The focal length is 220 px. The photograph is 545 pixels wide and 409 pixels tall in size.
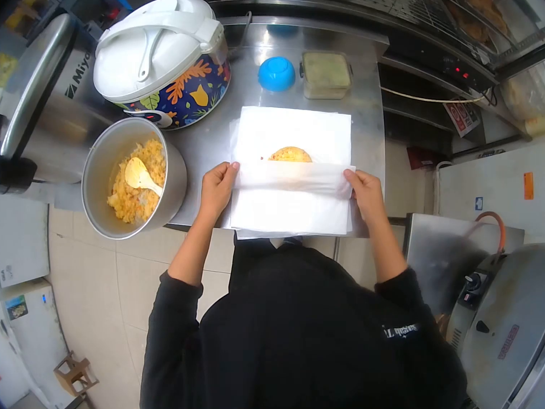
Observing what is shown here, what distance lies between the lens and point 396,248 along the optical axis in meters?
0.36

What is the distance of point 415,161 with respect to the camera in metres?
1.36

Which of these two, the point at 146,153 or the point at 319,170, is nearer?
the point at 319,170

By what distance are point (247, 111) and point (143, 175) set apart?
0.907 feet

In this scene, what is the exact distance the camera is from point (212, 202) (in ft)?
1.28

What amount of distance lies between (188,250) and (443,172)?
1.51 m

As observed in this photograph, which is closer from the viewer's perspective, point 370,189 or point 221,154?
point 370,189

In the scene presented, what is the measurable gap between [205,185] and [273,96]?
0.27 m

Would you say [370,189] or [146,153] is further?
[146,153]

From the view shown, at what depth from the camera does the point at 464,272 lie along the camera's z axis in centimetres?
47.0

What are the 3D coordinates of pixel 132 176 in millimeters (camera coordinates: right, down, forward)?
(-331, -69, 444)

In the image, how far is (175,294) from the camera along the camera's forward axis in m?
0.35

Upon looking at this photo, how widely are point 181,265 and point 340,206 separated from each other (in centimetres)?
34.0

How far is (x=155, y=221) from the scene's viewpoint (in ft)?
1.41

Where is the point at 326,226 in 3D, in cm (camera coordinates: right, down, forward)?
(11.6, 4.6, 46.1)

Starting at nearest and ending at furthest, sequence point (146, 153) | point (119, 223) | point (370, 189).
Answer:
point (370, 189), point (119, 223), point (146, 153)

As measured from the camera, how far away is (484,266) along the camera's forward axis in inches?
14.75

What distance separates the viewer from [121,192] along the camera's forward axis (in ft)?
1.45

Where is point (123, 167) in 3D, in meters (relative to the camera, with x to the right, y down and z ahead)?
(-0.373, -0.095, 0.455)

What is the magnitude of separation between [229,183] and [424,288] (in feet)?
2.08

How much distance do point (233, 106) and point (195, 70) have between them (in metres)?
0.18

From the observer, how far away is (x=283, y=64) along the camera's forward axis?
422mm

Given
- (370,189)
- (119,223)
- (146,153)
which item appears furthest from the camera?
(146,153)
